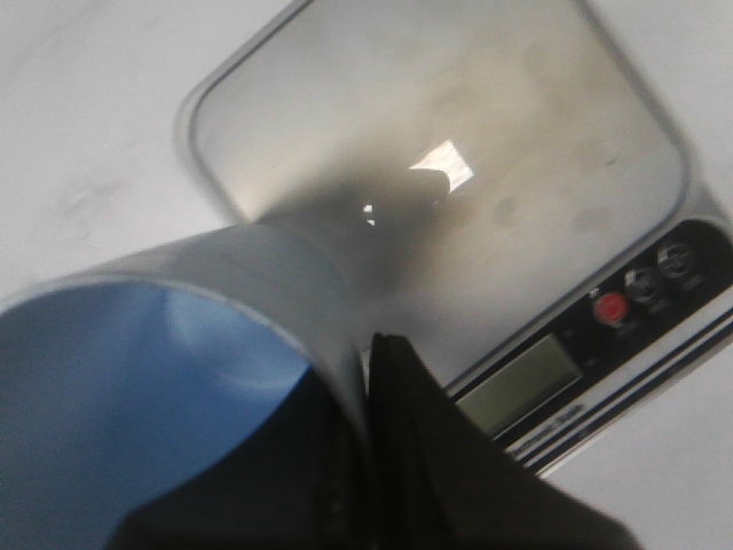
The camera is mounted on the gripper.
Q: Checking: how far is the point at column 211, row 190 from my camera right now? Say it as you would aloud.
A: two hundred four millimetres
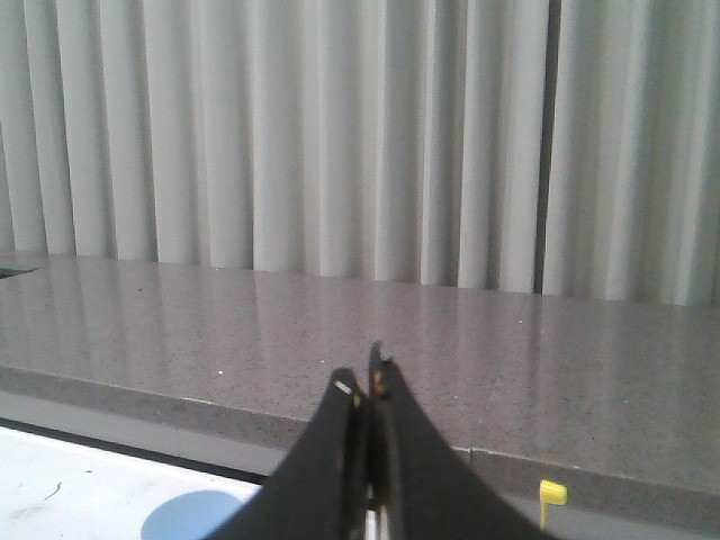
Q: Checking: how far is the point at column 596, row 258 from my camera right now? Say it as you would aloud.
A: one thousand ninety-three millimetres
